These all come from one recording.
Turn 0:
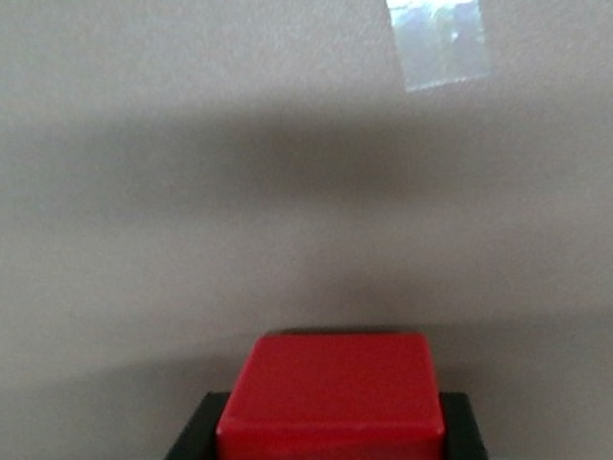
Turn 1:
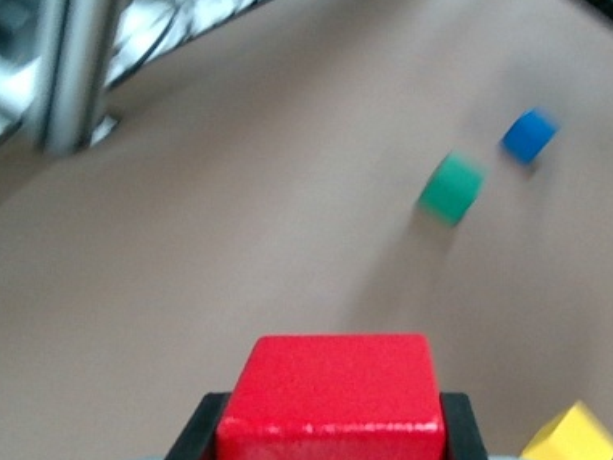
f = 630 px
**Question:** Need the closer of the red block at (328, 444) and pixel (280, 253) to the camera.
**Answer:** the red block at (328, 444)

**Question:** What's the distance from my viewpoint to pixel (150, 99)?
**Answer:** 63.7 centimeters

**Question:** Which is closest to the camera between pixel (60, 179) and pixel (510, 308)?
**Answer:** pixel (60, 179)

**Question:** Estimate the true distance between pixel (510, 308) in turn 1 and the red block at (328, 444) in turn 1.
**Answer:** 55.8 centimeters

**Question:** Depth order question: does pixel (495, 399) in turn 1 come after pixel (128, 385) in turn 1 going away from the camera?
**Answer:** yes

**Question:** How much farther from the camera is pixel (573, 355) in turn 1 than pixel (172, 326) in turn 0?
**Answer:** 45.0 centimeters

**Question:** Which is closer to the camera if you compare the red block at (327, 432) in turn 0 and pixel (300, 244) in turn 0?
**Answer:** the red block at (327, 432) in turn 0

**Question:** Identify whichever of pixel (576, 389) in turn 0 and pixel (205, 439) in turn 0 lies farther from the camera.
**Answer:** pixel (576, 389) in turn 0

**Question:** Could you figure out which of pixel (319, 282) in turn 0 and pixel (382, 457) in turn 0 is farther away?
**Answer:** pixel (319, 282) in turn 0

